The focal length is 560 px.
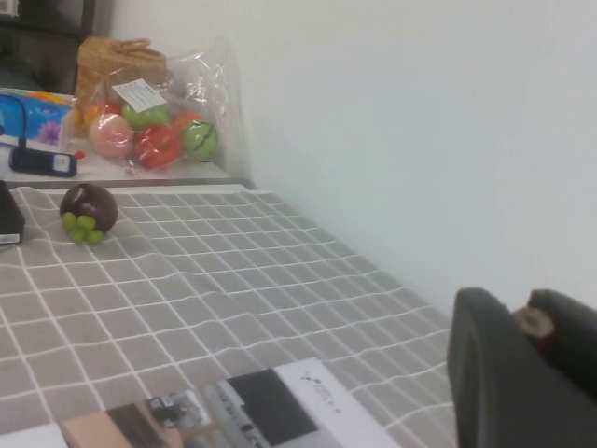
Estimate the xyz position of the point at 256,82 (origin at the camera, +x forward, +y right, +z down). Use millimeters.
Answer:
(1122, -68, -294)

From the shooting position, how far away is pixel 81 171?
955 mm

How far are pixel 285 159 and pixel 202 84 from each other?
31.2 centimetres

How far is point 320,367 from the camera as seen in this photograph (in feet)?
1.825

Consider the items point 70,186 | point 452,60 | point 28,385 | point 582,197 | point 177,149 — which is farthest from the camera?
point 177,149

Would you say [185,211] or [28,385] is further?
[185,211]

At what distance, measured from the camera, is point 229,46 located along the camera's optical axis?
3.890ft

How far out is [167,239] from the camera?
77.9cm

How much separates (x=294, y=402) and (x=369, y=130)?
1.688ft

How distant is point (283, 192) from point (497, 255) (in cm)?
45.9

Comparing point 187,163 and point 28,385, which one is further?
point 187,163

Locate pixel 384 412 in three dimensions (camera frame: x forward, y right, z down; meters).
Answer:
(0.552, 0.091, 0.178)

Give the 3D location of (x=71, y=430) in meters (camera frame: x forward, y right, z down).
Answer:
(0.400, -0.155, 0.141)

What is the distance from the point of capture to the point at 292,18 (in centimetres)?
102.2

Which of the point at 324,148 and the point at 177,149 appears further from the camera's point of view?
the point at 177,149

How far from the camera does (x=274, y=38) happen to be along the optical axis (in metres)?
1.069

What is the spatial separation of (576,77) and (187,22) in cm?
94.7

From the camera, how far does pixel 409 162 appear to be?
829mm

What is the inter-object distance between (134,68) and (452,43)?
2.181 ft

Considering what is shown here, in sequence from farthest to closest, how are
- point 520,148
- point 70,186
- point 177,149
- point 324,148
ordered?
point 177,149, point 324,148, point 70,186, point 520,148

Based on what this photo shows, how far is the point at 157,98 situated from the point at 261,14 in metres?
0.259

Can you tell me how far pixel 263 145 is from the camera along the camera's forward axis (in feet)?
3.666

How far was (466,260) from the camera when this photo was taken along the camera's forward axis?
762 millimetres
